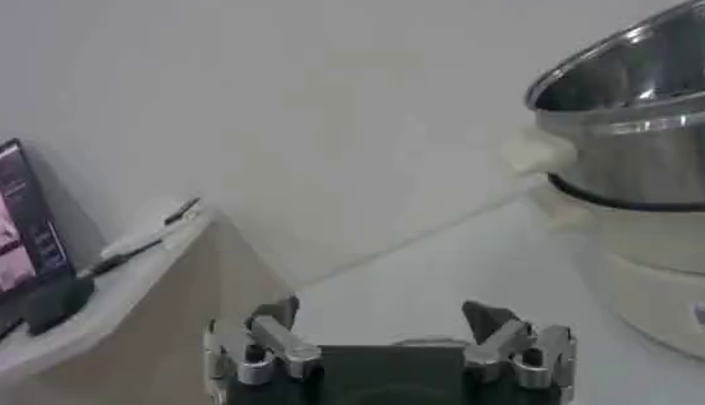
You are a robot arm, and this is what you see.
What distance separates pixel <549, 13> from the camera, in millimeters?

607 mm

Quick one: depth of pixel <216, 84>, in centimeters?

67.9 cm

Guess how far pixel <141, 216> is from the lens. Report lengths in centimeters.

76.5 cm

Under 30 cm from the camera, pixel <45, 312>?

no

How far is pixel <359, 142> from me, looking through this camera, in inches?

27.4 in

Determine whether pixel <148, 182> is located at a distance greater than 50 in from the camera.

no

